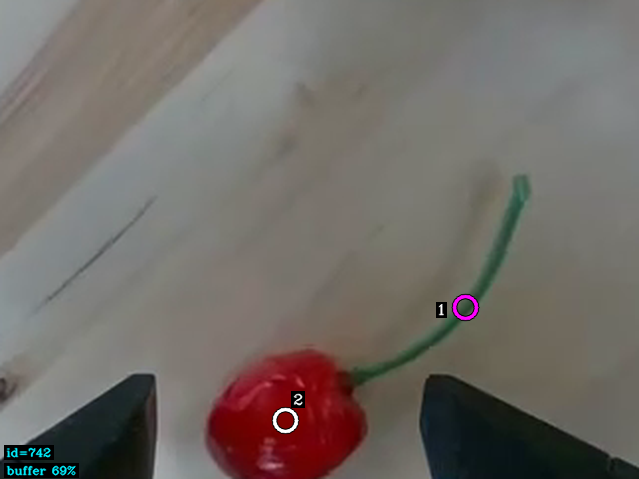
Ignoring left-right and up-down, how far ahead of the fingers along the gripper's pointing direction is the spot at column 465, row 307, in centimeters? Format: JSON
{"estimate_cm": 1.0}
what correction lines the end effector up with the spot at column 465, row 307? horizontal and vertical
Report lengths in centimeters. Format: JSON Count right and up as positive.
{"right_cm": 2.9, "up_cm": 1.5}
